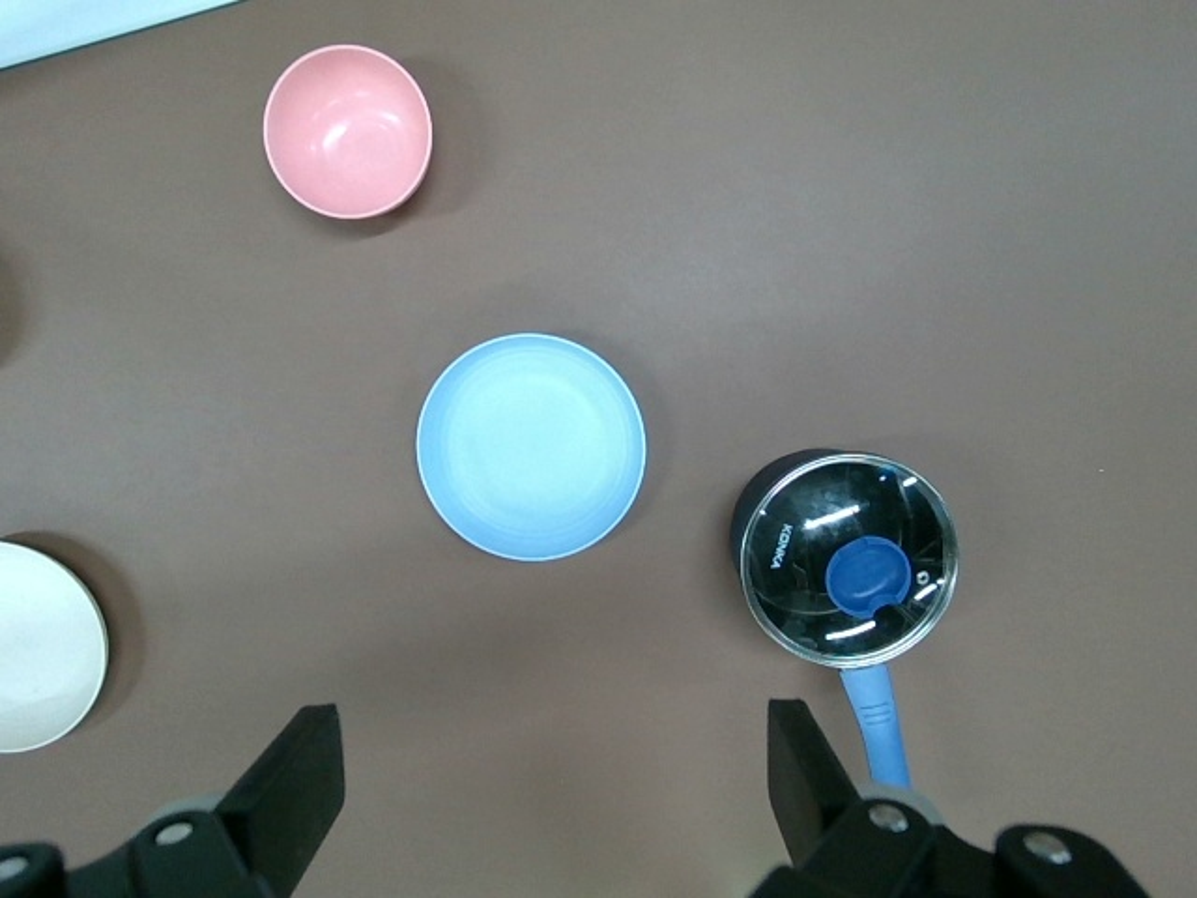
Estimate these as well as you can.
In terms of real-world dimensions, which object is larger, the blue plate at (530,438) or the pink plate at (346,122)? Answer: blue plate
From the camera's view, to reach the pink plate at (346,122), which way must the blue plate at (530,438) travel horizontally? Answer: left
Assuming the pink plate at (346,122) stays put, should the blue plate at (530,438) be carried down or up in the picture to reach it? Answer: up
